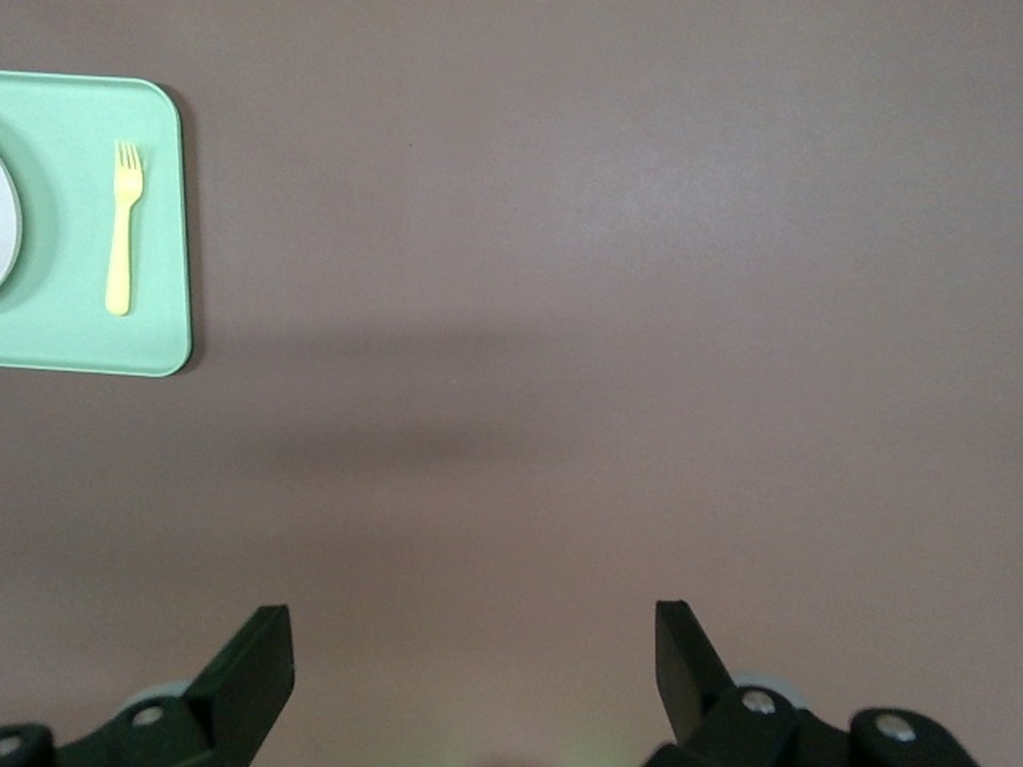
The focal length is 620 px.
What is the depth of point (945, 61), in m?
0.507
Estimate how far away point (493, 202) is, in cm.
55.2
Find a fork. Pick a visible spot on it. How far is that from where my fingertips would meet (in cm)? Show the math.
Where the fingertips would meet: pixel (474, 611), depth ≈ 16.4 cm
Fork: pixel (122, 224), depth ≈ 56.8 cm
Ahead = object depth - fingertip depth = 56.8 - 16.4 = 40.4 cm
Right of the fingertips ≈ -35.4 cm
Down from the fingertips ≈ -21.0 cm
Straight-line distance = √(ahead² + right² + down²) = √(40.4² + (-35.4)² + (-21.0)²) = 57.7 cm
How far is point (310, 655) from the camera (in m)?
0.661
